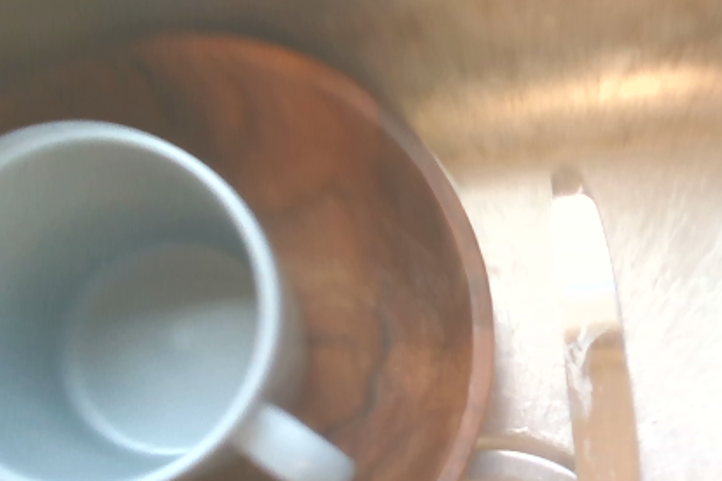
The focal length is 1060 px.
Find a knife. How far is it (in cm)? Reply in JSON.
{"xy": [602, 408], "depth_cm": 34.2}
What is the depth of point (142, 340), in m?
0.340
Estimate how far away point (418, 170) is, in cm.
30.6
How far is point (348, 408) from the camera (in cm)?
34.0
